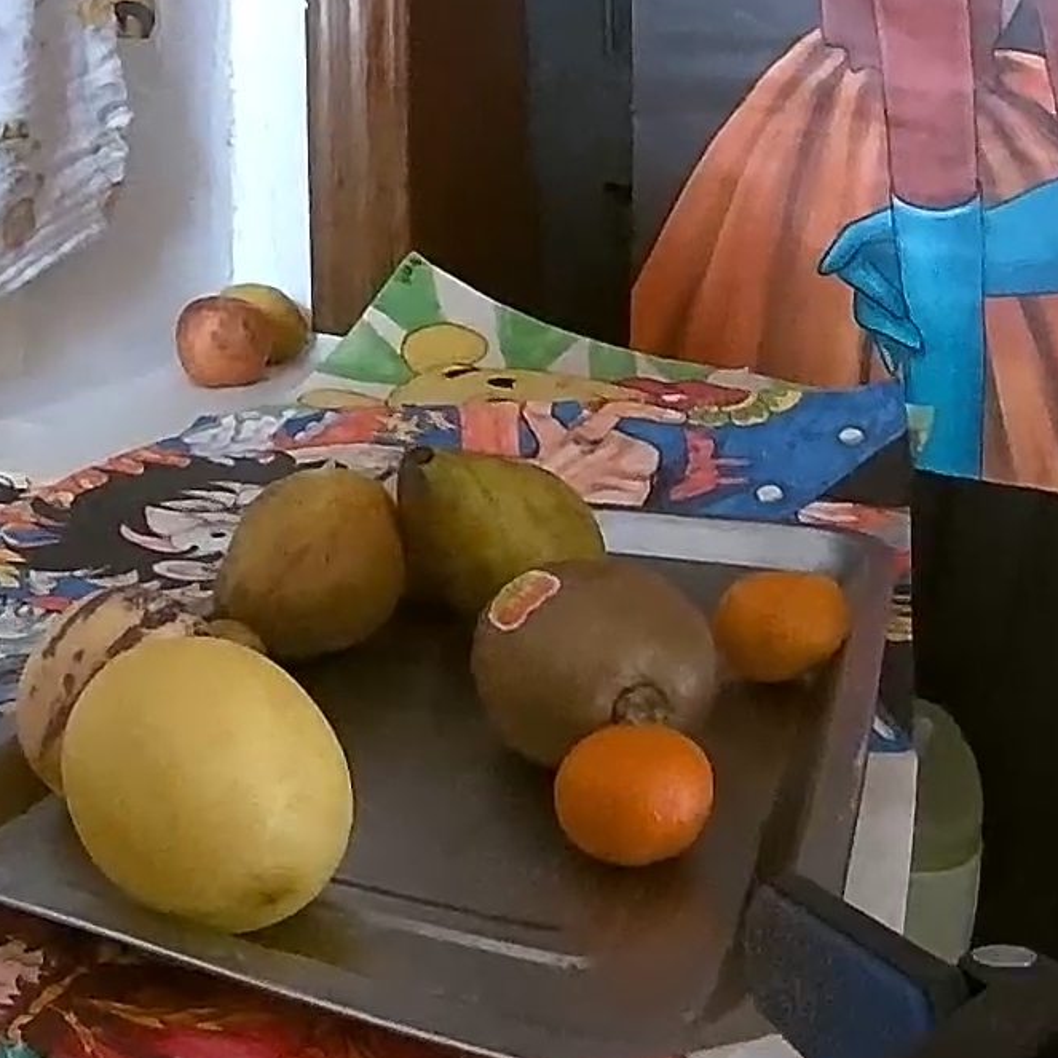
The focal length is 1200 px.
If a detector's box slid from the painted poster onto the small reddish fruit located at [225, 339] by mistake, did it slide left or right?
left

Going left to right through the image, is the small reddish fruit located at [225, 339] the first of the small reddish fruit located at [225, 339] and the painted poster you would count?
yes

